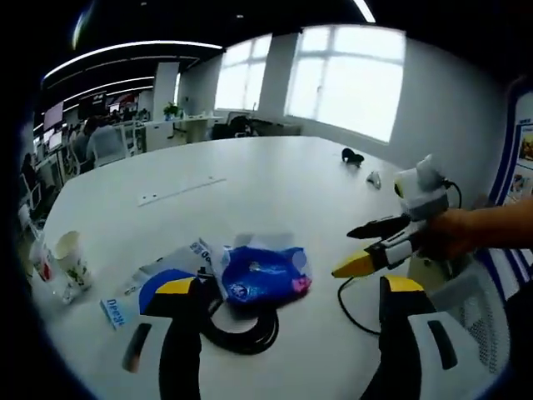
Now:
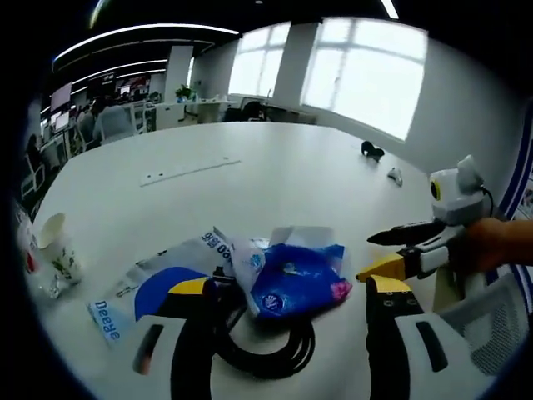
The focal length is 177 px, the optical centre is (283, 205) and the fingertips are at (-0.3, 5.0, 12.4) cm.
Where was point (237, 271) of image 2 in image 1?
[214, 269]
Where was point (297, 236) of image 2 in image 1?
[258, 240]
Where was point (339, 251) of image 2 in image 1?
[299, 252]
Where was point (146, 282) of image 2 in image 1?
[147, 282]
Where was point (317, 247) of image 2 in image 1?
[278, 250]
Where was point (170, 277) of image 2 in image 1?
[166, 277]
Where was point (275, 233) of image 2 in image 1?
[238, 238]
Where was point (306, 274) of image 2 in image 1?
[269, 271]
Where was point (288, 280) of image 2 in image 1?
[253, 275]
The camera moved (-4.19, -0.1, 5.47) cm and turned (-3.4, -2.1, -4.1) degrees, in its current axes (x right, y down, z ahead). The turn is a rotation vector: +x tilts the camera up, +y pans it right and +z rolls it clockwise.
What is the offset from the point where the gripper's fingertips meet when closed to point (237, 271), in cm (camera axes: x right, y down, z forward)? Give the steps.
Same point in image 1: (214, 269)
Lens distortion: too large to triangulate
Depth ≈ 15.4 cm
Right of the camera ≈ -4.3 cm
Down from the camera ≈ 6.2 cm
From the fingertips = (right, down, depth) − fingertips = (-4.3, 6.2, 15.4) − (-0.3, 5.0, 12.4) = (-4.0, 1.2, 3.0) cm
Between the fingers? no
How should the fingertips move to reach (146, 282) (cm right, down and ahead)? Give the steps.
Same point in image 1: (147, 282)
Lens distortion: too large to triangulate
Depth ≈ 14.2 cm
Right of the camera ≈ -15.6 cm
Down from the camera ≈ 8.7 cm
From the fingertips = (right, down, depth) − fingertips = (-15.6, 8.7, 14.2) − (-0.3, 5.0, 12.4) = (-15.3, 3.7, 1.8) cm
Between the fingers? no
